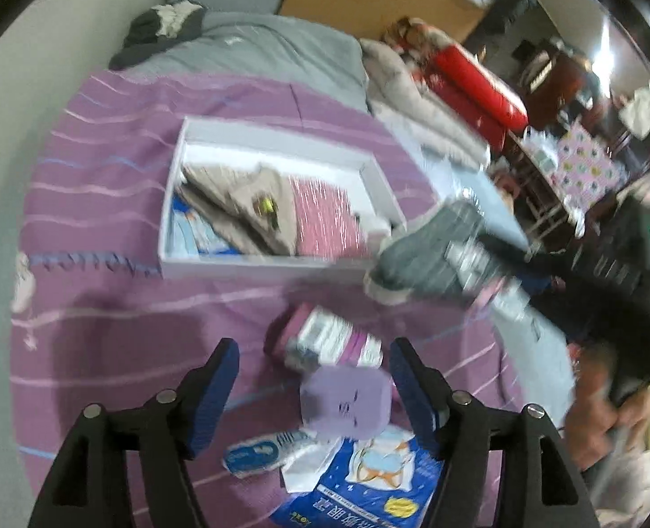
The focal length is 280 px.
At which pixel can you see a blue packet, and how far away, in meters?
(374, 492), 0.146 meters

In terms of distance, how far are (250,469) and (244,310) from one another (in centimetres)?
12.6

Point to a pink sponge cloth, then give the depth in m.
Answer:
(325, 216), 0.266 m

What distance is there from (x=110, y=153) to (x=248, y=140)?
0.17 meters

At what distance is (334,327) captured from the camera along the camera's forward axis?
20.6 cm

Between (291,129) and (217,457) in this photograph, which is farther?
(291,129)

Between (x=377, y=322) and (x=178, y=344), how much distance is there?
0.19 meters

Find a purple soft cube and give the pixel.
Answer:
(347, 403)

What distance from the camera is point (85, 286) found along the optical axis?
0.13 meters

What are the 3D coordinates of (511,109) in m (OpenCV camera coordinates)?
(0.641, -0.530, 0.664)

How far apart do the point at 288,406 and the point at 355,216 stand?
21.1 cm

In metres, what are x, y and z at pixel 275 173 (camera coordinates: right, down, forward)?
(-0.047, -0.087, 0.251)

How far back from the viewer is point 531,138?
158.3 centimetres

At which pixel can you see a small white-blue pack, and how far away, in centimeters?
(262, 452), 15.1 centimeters

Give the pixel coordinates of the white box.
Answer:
(271, 133)

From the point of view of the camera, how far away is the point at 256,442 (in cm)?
15.6

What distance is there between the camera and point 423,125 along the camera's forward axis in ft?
2.56

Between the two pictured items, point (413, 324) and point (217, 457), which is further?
point (413, 324)

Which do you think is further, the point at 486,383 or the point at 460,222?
the point at 486,383

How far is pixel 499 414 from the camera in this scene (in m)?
0.06

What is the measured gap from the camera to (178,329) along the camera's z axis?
174 millimetres

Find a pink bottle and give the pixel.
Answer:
(329, 340)

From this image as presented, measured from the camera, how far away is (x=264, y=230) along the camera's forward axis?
0.22 metres
